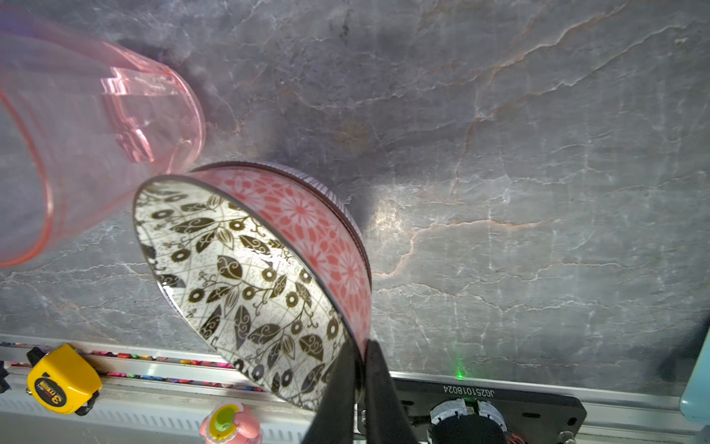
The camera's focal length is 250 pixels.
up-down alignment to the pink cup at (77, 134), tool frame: Up 2.9 inches.
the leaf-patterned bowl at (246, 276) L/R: Left.
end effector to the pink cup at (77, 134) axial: 0.9 inches.
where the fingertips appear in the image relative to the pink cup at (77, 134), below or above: Below.
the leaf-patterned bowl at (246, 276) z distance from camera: 6.0 inches.
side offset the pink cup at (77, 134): Left 3.6 inches.
